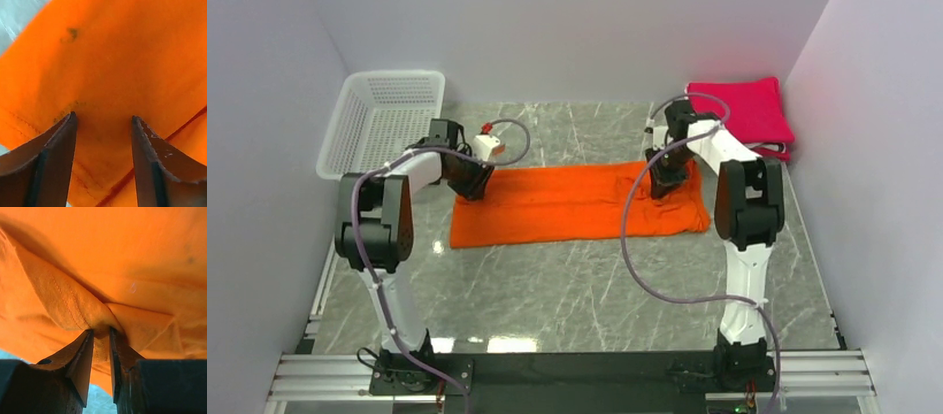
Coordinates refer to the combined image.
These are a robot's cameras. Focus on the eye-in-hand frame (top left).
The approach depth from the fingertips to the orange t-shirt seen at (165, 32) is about 3.0 cm.
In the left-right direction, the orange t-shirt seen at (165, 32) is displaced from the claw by 3.4 cm right.
